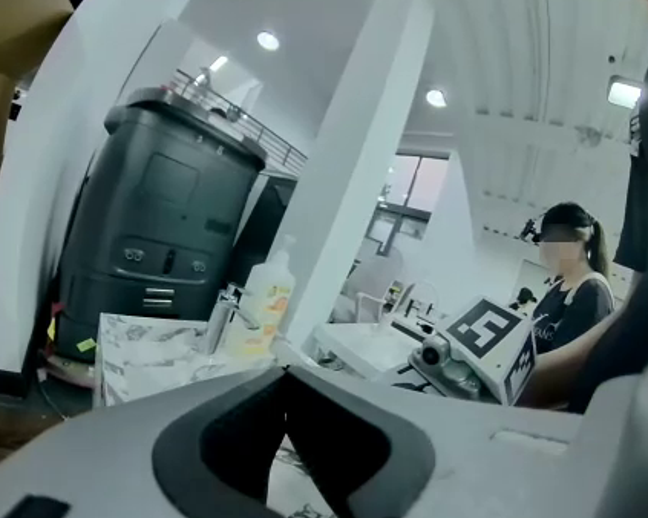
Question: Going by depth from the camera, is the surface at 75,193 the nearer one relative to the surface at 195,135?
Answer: No

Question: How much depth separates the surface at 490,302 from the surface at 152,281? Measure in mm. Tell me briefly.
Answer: 404mm, approximately.

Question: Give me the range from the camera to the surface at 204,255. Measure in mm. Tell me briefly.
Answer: Estimated at 741mm.

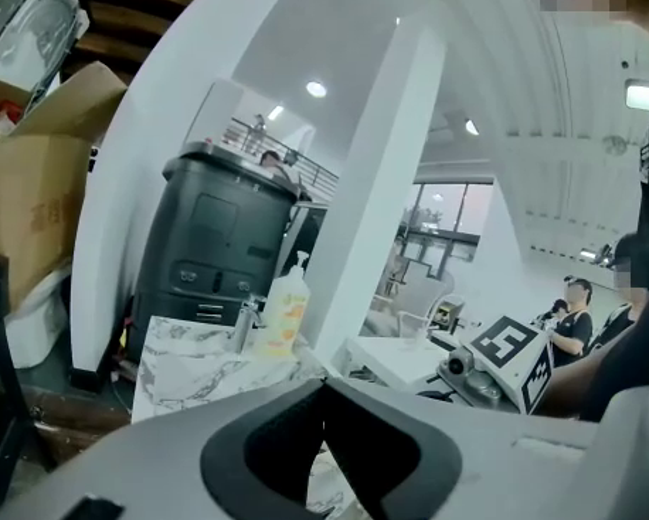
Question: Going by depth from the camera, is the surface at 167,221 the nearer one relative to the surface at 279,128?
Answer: Yes

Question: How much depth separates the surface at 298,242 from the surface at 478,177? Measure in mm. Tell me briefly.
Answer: 3070mm, approximately.

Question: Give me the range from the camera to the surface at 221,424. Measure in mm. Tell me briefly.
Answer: Estimated at 57mm.

